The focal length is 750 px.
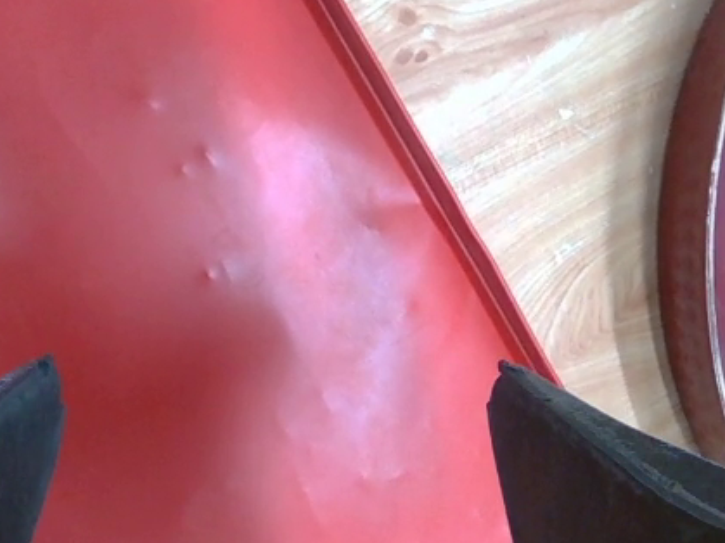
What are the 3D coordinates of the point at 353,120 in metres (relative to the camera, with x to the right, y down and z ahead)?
(-0.003, -0.041, 0.204)

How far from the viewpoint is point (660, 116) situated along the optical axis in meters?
0.248

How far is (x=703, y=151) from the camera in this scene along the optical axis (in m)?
0.232

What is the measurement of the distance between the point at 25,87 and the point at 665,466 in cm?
15.3

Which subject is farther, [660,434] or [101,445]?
[660,434]

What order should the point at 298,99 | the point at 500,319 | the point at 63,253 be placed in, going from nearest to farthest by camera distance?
the point at 63,253, the point at 298,99, the point at 500,319

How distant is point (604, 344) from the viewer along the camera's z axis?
9.63 inches

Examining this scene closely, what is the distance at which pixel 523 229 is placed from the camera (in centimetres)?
22.9

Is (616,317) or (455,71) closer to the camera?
(455,71)

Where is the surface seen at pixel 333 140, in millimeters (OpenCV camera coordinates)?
(-9, -35, 202)

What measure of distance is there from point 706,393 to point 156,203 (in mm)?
178

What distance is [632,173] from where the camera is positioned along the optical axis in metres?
0.245

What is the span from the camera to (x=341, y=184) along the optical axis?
0.204 metres

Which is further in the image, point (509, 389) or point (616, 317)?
point (616, 317)

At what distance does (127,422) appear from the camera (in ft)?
0.602

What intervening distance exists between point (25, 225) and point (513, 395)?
0.117 m

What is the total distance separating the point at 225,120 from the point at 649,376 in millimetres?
160

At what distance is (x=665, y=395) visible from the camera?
0.256 m

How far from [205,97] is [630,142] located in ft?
0.444

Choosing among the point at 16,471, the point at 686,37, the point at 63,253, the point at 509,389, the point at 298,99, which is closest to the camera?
the point at 16,471

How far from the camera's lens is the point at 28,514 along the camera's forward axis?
12.2cm

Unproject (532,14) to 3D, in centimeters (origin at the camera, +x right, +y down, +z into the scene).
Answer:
(4.9, -7.5, 22.6)

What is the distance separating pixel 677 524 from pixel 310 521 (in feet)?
0.454
